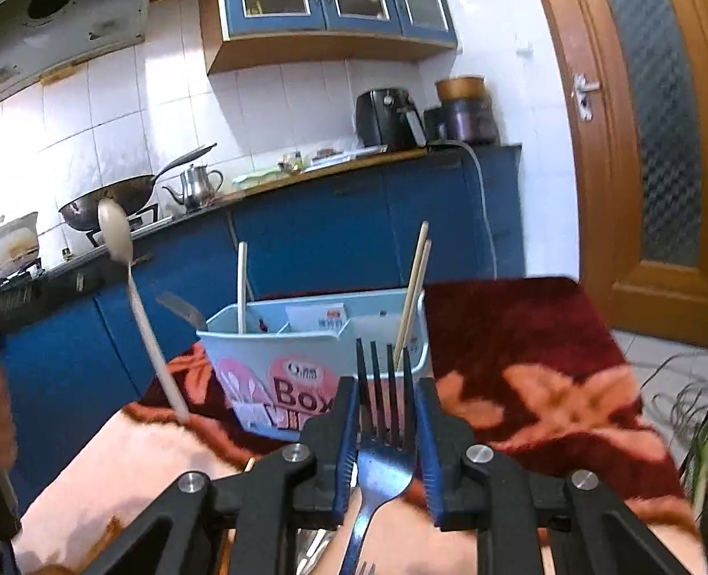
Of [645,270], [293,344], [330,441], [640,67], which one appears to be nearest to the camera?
[330,441]

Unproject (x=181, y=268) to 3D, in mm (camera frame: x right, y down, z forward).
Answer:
(-406, -46, 749)

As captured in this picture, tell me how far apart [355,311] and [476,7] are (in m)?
1.674

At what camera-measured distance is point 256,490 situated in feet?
0.215

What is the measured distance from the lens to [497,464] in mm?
70

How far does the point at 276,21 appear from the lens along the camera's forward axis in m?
0.894

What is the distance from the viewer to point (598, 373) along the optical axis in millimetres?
251

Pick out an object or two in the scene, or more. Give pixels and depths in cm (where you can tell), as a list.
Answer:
- steel fork (384,451): 11.9 cm
- wooden door (662,121)
- spoon (117,232): 20.1 cm
- white stick (241,286): 32.1 cm
- box (281,365): 24.8 cm

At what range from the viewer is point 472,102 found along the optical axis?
49.19 inches

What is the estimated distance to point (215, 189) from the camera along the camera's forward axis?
3.788ft

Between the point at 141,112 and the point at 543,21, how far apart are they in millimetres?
1595

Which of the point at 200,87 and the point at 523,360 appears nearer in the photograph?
the point at 523,360

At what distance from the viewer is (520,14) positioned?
3.322ft

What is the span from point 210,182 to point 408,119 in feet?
2.469

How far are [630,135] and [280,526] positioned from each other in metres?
1.390

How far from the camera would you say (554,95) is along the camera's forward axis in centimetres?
109.3

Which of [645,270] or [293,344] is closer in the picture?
[293,344]

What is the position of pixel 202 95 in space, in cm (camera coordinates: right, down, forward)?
(-59.5, -73.3, 110.0)
